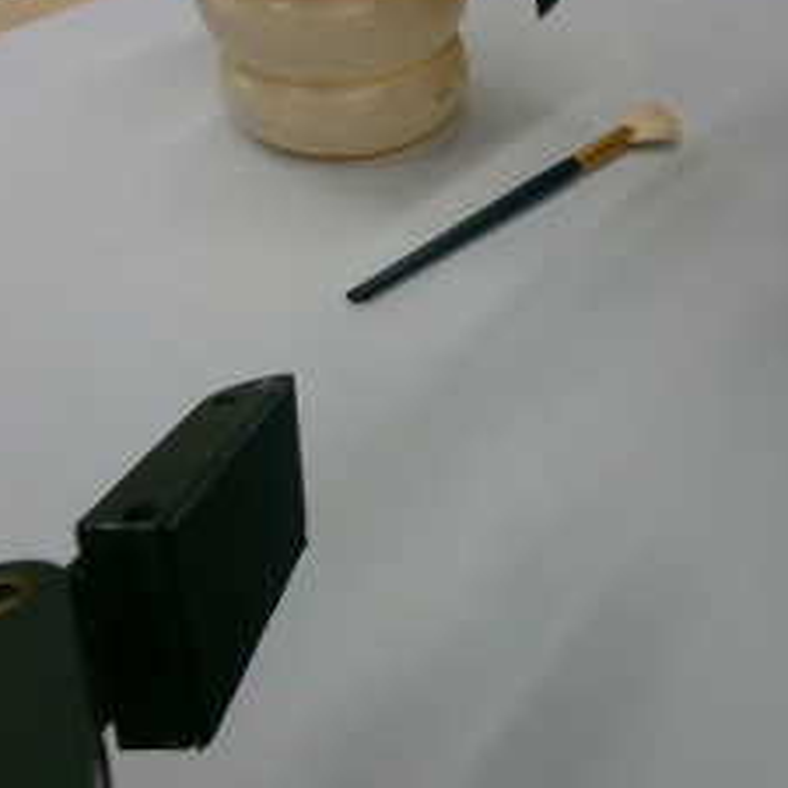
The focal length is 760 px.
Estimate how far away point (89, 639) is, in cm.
6.6
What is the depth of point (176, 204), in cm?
28.2
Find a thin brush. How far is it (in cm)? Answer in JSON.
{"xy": [646, 127], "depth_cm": 30.9}
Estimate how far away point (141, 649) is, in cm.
6.9
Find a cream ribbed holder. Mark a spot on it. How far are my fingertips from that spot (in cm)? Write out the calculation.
Where the fingertips would meet: pixel (569, 411), depth ≈ 11.2 cm
Cream ribbed holder: pixel (327, 19), depth ≈ 25.5 cm
Ahead = object depth - fingertip depth = 25.5 - 11.2 = 14.3 cm
Right of the fingertips ≈ -6.8 cm
Down from the fingertips ≈ -12.4 cm
Distance = √(ahead² + right² + down²) = √(14.3² + (-6.8)² + (-12.4)²) = 20.1 cm
